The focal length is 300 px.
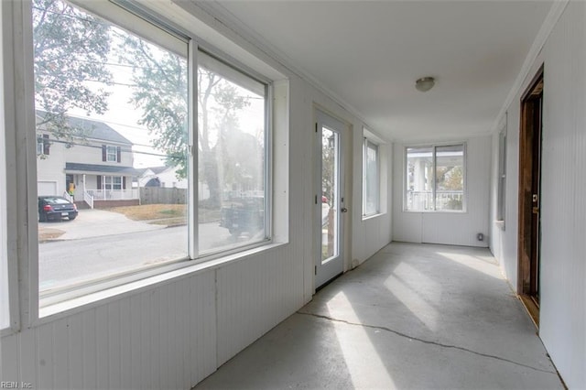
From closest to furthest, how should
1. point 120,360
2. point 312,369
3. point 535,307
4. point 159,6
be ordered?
point 120,360, point 159,6, point 312,369, point 535,307

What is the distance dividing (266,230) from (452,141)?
528 centimetres

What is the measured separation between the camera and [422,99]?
3900 mm

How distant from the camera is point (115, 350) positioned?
1.44 m

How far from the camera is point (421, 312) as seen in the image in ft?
9.75

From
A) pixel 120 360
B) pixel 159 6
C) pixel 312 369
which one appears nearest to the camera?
pixel 120 360

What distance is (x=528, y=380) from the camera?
1904 mm

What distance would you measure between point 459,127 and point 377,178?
5.67 ft

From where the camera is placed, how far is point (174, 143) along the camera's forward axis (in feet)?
6.34

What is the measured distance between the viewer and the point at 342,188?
4176 millimetres

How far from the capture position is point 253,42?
235 centimetres

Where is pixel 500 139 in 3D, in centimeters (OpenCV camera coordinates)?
(341, -91, 498)

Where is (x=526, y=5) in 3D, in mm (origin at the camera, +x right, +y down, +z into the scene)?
(1469, -1197, 1910)

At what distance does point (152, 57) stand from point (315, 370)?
223cm

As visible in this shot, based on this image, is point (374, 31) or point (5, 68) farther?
point (374, 31)

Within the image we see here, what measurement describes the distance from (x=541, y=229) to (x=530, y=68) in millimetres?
1502

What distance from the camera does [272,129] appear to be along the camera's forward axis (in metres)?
2.89

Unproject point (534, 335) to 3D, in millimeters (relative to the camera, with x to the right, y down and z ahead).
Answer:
(1978, 1152, 2484)

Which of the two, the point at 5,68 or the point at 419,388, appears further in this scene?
the point at 419,388

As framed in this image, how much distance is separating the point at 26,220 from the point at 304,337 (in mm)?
2030

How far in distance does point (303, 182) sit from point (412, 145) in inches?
179

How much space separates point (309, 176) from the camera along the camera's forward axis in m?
3.25
